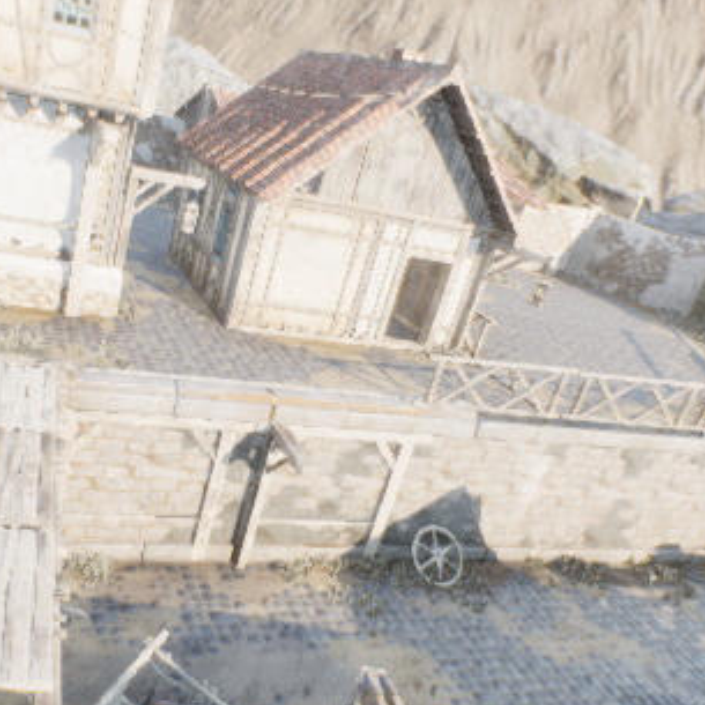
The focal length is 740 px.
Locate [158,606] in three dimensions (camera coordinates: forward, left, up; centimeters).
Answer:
(1184, 326, -423)

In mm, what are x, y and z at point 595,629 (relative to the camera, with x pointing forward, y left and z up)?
(15531, -4530, -5418)

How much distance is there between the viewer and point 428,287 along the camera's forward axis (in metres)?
19.5

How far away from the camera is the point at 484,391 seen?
1673cm

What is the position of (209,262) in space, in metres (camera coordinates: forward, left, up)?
(17.05, 3.44, 2.11)

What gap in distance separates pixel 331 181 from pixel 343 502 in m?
6.47

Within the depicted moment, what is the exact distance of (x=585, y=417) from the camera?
16347 millimetres

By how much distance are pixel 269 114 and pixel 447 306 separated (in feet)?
20.8

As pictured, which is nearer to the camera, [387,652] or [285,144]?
[387,652]

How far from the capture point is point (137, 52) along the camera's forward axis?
40.7 feet

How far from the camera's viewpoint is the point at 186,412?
471 inches

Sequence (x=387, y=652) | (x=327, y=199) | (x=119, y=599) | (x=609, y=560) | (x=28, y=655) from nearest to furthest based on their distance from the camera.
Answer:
(x=28, y=655) < (x=119, y=599) < (x=387, y=652) < (x=327, y=199) < (x=609, y=560)

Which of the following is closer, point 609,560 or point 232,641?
point 232,641

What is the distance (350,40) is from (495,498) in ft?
170

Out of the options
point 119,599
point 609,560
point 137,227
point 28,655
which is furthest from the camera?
point 137,227

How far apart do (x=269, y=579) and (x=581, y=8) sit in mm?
62465

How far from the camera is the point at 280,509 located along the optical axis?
45.3 ft

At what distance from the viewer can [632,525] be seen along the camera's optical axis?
720 inches

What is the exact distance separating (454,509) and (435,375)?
3193 mm

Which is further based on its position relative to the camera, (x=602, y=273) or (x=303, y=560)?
(x=602, y=273)

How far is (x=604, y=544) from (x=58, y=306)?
13227mm

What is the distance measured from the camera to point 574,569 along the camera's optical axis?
1710 centimetres

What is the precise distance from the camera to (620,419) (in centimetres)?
1683
